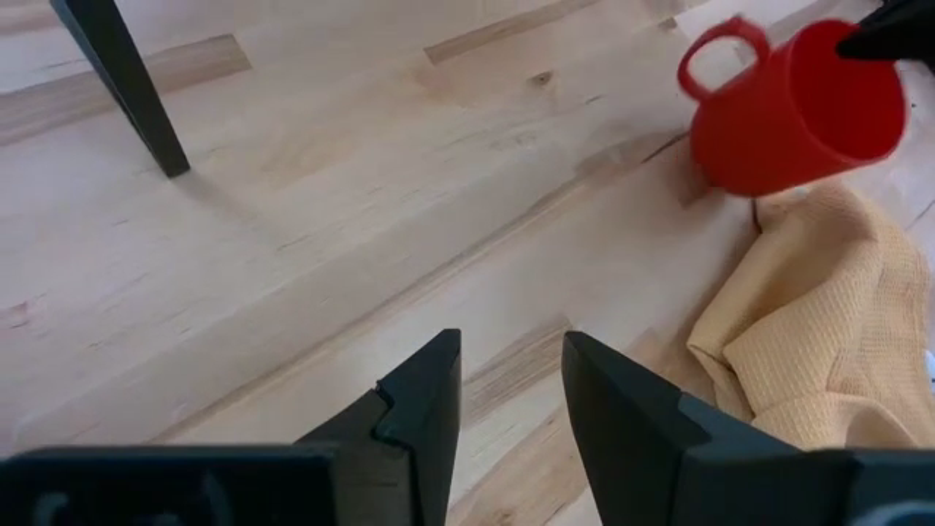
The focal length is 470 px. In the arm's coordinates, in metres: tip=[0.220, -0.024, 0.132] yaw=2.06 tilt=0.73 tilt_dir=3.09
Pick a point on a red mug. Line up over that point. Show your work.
Red mug: pixel (791, 101)
Spot straight below the gripper: (370, 375)
Offset right in the image ≈ 0.198 m
Offset up in the image ≈ 0.144 m
Image right, in the arm's axes = (cos(yaw), sin(yaw)) = (cos(2.06), sin(2.06)) = (-0.470, 0.883)
Image up, in the arm's axes = (-sin(yaw), cos(yaw)) = (-0.883, -0.470)
Move = offset right × image right + offset up × image up = 0.198 × (-0.470, 0.883) + 0.144 × (-0.883, -0.470) = (-0.220, 0.107) m
Target = tip + move = (0.220, -0.024) + (-0.220, 0.107) = (0.000, 0.083) m
Length of the move = √((-0.220)² + 0.107²) = 0.245 m
Lined up before moving (within 0.02 m)? 0.245 ≥ 0.02, so no
